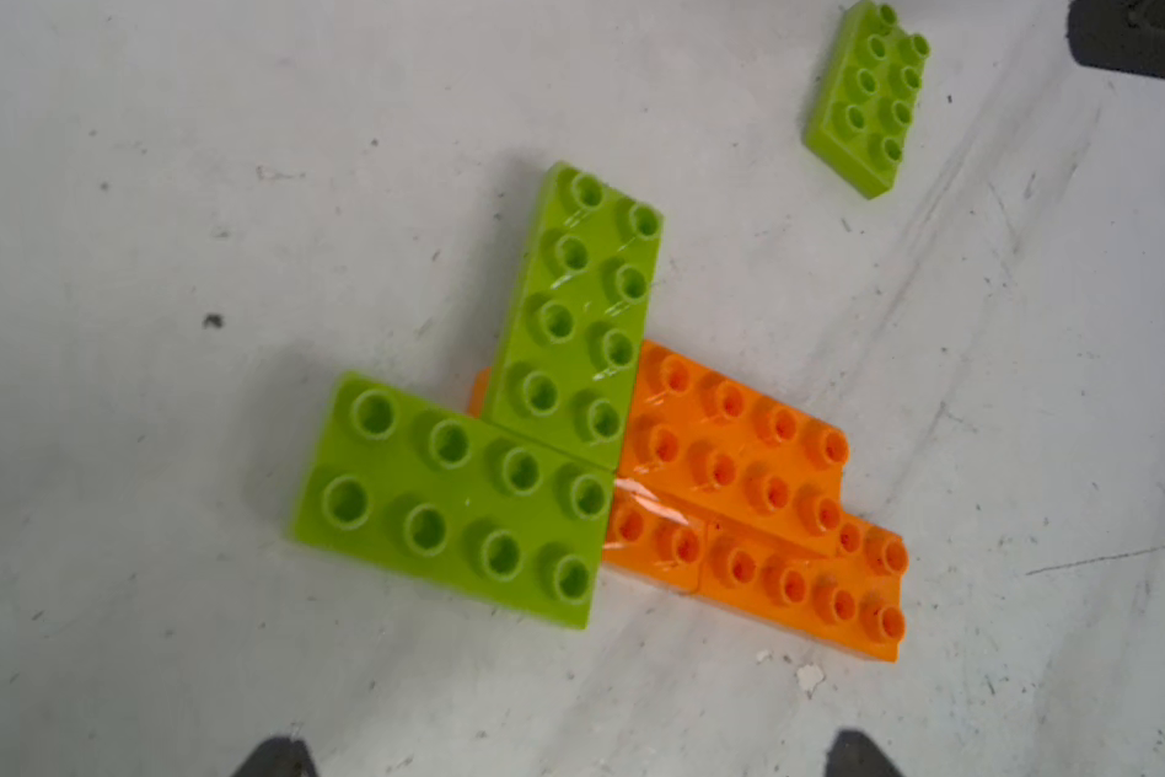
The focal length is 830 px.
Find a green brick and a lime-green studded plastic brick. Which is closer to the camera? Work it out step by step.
Green brick: pixel (578, 312), depth ~ 18.7 cm
Lime-green studded plastic brick: pixel (438, 497), depth ~ 16.1 cm
Compare the depths: 16.1 < 18.7
Answer: lime-green studded plastic brick
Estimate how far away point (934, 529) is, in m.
0.244
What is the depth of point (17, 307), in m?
0.154
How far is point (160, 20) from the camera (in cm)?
18.1
